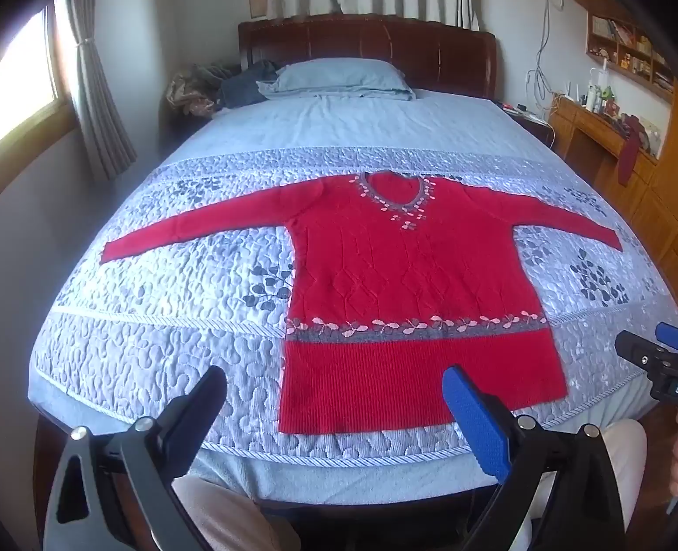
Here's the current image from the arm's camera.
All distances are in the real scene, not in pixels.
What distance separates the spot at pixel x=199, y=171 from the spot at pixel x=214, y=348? It comes to 61.1 centimeters.
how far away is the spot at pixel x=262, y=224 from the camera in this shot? Approximately 49.8 centimeters.
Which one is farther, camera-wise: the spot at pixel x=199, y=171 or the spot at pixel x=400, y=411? The spot at pixel x=199, y=171, it's more distant.
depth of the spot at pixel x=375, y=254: Roughly 43.2 centimeters.
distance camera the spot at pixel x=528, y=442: Around 5.4 centimeters.
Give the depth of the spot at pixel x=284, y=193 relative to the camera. The depth is 57.7 centimeters.
